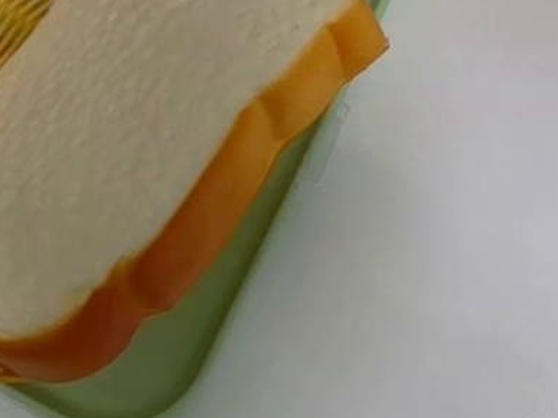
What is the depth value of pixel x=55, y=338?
Its depth is about 22.7 cm.
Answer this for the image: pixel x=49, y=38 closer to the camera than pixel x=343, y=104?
Yes
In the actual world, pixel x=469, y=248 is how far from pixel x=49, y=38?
About 15.3 cm apart.
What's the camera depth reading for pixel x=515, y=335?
31.5 cm.
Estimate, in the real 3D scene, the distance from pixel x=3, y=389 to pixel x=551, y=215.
~19.0 cm
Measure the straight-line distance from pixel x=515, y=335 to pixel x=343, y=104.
Best guess: 9.5 cm.
